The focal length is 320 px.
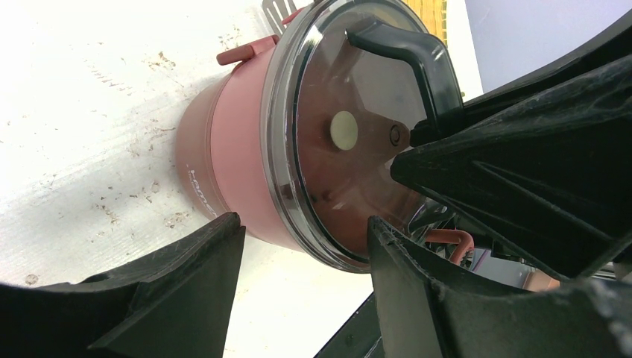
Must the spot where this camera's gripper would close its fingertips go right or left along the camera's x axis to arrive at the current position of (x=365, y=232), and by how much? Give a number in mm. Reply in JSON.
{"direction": "right", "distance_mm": 32}

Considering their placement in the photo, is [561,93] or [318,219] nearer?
[561,93]

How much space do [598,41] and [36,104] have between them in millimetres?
312

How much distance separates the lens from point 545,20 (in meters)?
0.595

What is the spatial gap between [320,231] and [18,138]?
21.8cm

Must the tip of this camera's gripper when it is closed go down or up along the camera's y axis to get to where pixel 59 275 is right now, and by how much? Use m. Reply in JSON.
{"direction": "down", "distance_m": 0.049}

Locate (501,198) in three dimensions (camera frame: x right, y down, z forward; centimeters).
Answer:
(7.1, 0.6, 12.1)

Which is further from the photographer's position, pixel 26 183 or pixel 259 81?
pixel 26 183

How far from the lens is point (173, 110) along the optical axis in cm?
27.6

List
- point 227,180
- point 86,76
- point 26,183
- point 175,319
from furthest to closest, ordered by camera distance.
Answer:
point 86,76 → point 26,183 → point 227,180 → point 175,319

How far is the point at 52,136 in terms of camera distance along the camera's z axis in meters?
0.224

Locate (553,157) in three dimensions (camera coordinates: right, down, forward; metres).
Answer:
(0.078, -0.008, 0.104)

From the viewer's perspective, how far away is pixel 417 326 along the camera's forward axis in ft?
0.241

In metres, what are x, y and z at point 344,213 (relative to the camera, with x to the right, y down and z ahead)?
(0.015, 0.015, 0.157)

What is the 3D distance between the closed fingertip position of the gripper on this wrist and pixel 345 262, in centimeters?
3.1

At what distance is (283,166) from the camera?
0.137 m

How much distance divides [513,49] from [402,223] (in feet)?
2.161

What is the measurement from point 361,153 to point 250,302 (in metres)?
0.229

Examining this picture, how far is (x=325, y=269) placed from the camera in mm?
388

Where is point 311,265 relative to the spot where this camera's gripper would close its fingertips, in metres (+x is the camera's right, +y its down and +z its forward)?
(0.002, 0.079, 0.225)

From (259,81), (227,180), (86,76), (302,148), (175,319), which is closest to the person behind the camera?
(175,319)

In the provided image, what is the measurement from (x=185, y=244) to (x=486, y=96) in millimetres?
134

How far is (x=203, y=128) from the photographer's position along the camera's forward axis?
208 millimetres

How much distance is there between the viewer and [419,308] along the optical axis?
0.072m

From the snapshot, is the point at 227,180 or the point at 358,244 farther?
the point at 227,180

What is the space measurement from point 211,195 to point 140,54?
14.1 cm

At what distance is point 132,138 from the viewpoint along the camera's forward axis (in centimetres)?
25.6
